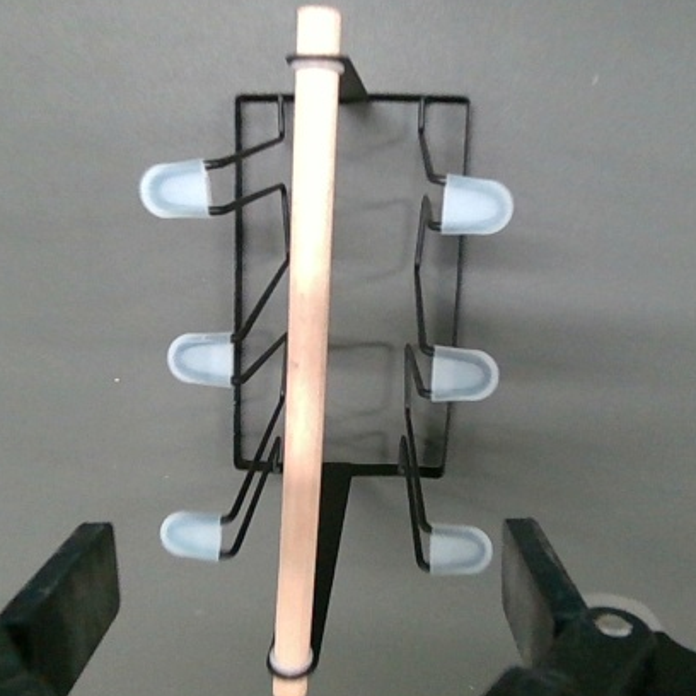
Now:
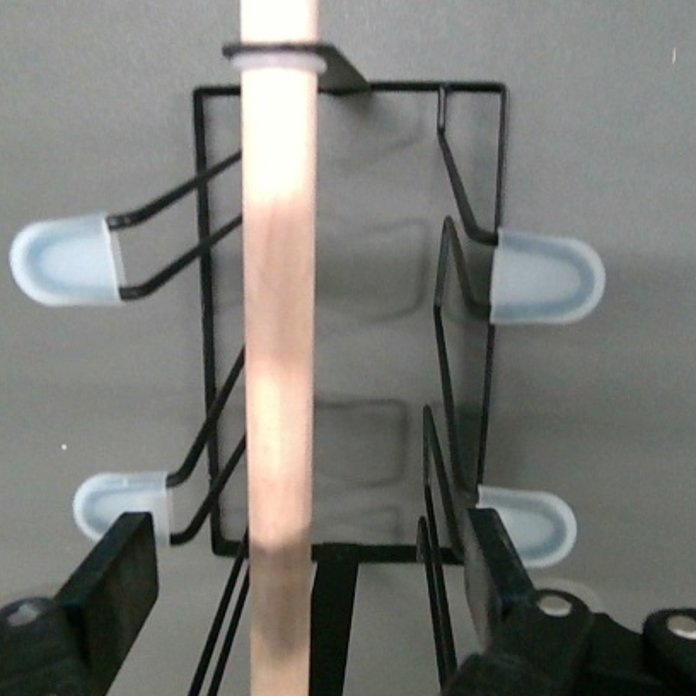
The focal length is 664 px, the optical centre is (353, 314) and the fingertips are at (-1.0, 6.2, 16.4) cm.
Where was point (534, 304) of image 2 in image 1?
[469, 222]
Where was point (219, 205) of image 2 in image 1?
[250, 183]
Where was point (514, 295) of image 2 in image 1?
[456, 219]
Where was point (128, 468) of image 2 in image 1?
[167, 398]
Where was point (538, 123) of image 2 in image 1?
[494, 128]
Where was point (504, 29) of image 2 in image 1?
[468, 57]
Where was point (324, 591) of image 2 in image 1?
[324, 502]
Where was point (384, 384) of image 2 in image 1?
[374, 330]
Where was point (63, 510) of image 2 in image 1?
[113, 433]
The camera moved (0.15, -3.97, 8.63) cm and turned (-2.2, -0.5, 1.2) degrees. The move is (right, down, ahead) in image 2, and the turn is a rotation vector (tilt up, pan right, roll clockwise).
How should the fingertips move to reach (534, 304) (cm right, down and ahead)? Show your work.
Match in image 1: (469, 222)
Lens distortion: small
Without the rotation = (469, 222) rotated by (2.2, 0.5, -1.2) degrees = (473, 193)
Disparity in y = 193 − 304 = -111 px
Pixels from centre = 193 − 314 = -121 px
Depth = (focal length × move down − pixels from centre × move ahead) / disparity = (664 × (-3.97) − (-121) × 8.63) / (-111) = (-2636.08 − (-1044.23)) / (-111) = -1591.85 / (-111) = 14.3 cm
Right of the camera = (x − centre x) × depth / focal length = (534 − 353) × 14.3 / 664 = 3.9 cm
Down from the camera = (y − centre y) × depth / focal length = (304 − 314) × 14.3 / 664 = -0.2 cm
From the fingertips = (right, down, depth) − fingertips = (3.9, -0.2, 14.3) − (-1.0, 6.2, 16.4) = (4.9, -6.4, -2.1) cm
Is that point where the fingertips would close? no
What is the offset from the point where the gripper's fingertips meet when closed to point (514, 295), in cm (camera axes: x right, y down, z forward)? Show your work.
Match in image 1: (456, 219)
Lens distortion: small
Without the rotation = (456, 219) rotated by (2.2, 0.5, -1.2) degrees = (460, 190)
Disparity in y = 190 − 295 = -105 px
Pixels from centre = 190 − 314 = -124 px
Depth = (focal length × move down − pixels from centre × move ahead) / disparity = (664 × (-3.97) − (-124) × 8.63) / (-105) = (-2636.08 − (-1070.12)) / (-105) = -1565.96 / (-105) = 14.9 cm
Right of the camera = (x − centre x) × depth / focal length = (514 − 353) × 14.9 / 664 = 3.6 cm
Down from the camera = (y − centre y) × depth / focal length = (295 − 314) × 14.9 / 664 = -0.4 cm
From the fingertips = (right, down, depth) − fingertips = (3.6, -0.4, 14.9) − (-1.0, 6.2, 16.4) = (4.6, -6.6, -1.5) cm
Is that point where the fingertips would close? no
